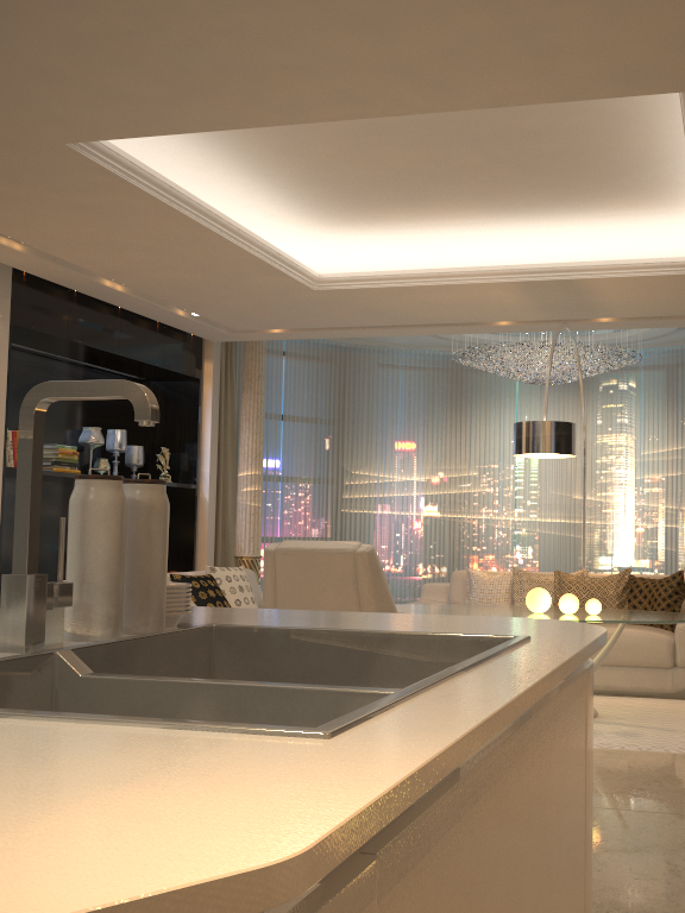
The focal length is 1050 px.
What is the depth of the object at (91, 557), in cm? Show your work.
Edges: (98, 477), (93, 636)
Physical size ≈ 20.4 cm
Apparent size = √((98 - 93)² + (636 - 477)²) = 159 px
Depth = focal length · physical size / apparent size = 1050 · 20.4 / 159 = 134.7 cm
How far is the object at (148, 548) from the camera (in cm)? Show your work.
Edges: (146, 480), (145, 634)
Physical size ≈ 21.3 cm
Apparent size = √((146 - 145)² + (634 - 480)²) = 154 px
Depth = focal length · physical size / apparent size = 1050 · 21.3 / 154 = 145.2 cm
